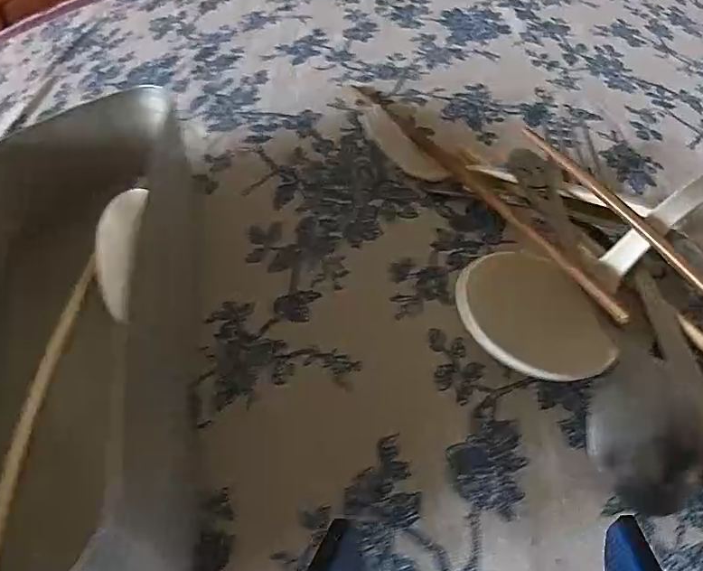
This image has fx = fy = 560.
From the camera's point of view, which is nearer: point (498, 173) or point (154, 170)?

Point (154, 170).

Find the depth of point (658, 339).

0.174 m.

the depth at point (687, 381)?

0.162 m.

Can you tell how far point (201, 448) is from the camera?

0.174 m.

